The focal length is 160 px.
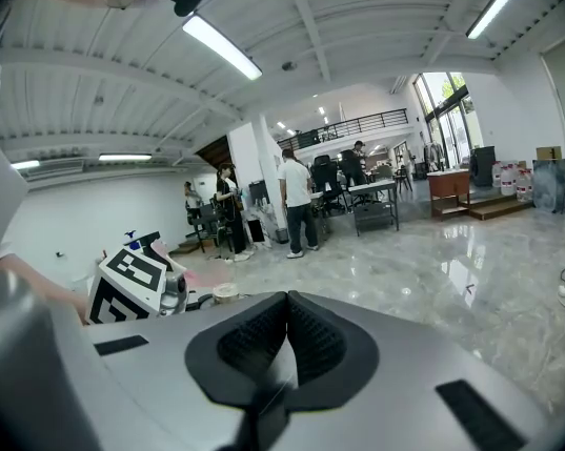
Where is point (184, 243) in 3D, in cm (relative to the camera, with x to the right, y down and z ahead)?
(-338.6, 65.4, 504.7)

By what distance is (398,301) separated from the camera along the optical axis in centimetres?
112.6

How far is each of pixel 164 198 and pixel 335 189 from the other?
5362 millimetres

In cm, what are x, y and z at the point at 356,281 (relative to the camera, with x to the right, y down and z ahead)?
(79.0, 61.1, 159.1)

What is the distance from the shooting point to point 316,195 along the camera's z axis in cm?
281.9

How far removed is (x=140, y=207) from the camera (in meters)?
4.007

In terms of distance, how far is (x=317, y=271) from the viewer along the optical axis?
200.2cm

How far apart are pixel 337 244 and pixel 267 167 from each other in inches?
81.96

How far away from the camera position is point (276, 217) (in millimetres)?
3451

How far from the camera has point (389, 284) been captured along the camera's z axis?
1.355 m

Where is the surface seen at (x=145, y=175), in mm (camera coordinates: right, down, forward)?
(-4433, -1556, 4080)

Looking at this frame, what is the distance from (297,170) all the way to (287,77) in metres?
1.953

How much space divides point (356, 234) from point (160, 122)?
4568mm

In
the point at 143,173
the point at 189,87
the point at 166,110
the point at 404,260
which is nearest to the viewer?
the point at 404,260

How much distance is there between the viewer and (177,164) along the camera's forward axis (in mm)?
4723

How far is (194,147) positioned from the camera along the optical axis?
383.7 cm

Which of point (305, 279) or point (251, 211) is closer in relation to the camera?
point (305, 279)

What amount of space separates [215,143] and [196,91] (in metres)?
2.135

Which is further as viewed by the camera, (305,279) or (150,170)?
(150,170)

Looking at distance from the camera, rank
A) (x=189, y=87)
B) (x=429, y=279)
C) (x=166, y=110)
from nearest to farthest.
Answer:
(x=429, y=279)
(x=189, y=87)
(x=166, y=110)

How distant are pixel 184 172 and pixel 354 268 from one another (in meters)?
6.274

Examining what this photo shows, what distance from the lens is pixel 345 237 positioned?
2778mm

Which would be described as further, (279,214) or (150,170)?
(150,170)
